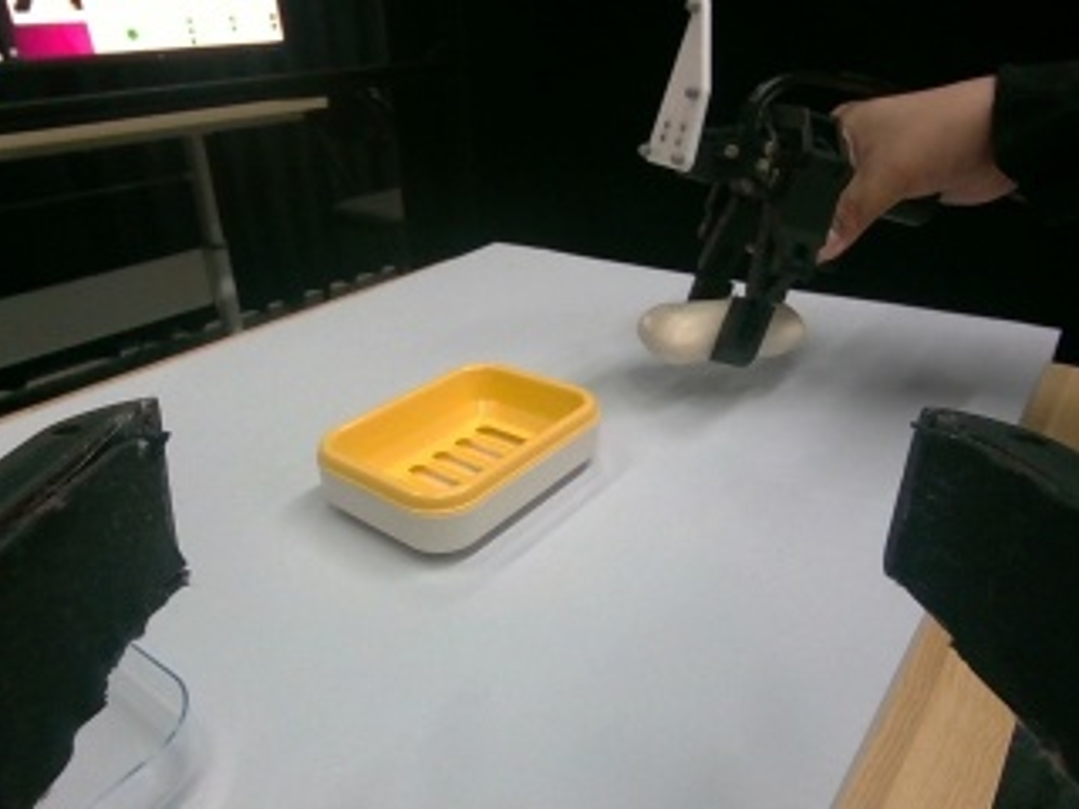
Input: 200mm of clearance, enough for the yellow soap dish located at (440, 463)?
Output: yes
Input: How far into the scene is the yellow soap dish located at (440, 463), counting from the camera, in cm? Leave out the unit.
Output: 37.5
